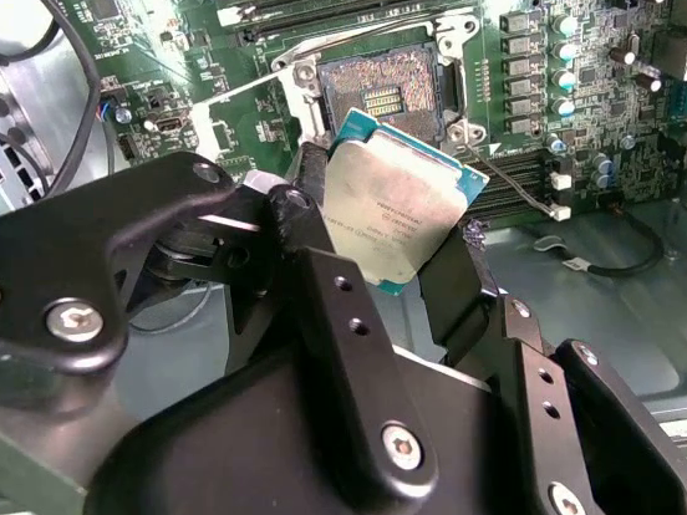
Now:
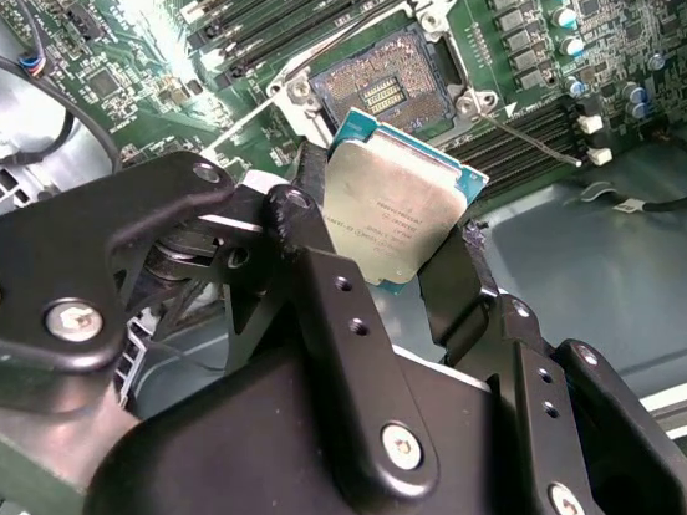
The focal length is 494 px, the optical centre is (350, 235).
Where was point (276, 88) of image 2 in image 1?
[282, 64]
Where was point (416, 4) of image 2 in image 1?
[438, 25]
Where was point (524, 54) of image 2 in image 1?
[521, 101]
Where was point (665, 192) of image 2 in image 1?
[608, 259]
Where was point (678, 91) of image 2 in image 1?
[638, 173]
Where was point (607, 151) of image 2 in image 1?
[568, 209]
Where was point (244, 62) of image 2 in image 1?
[258, 29]
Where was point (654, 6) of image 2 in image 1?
[639, 93]
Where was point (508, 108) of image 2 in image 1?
[492, 147]
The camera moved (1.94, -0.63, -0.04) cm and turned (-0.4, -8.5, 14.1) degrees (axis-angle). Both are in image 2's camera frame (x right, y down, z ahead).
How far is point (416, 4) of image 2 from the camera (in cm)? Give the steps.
In image 1: (438, 25)
Lens distortion: small
With the camera's turn undone = (438, 25) rotated by (0.4, 8.5, -14.1) degrees = (459, -10)
Disparity in x = 459 − 416 = 43 px
Pixels from centre = 459 − 350 = 109 px
Depth = (focal length × move right − pixels from centre × move ahead) ÷ disparity = (494 × 1.94 − 109 × (-0.04)) ÷ 43 = (958.36 − (-4.36)) ÷ 43 = 962.72 ÷ 43 = 22.4 cm
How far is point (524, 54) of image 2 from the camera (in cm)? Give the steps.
In image 1: (521, 101)
Lens distortion: small
With the camera's turn undone = (521, 101) rotated by (0.4, 8.5, -14.1) degrees = (566, 40)
Disparity in x = 566 − 524 = 42 px
Pixels from centre = 566 − 350 = 216 px
Depth = (focal length × move right − pixels from centre × move ahead) ÷ disparity = (494 × 1.94 − 216 × (-0.04)) ÷ 42 = (958.36 − (-8.64)) ÷ 42 = 967 ÷ 42 = 23.0 cm
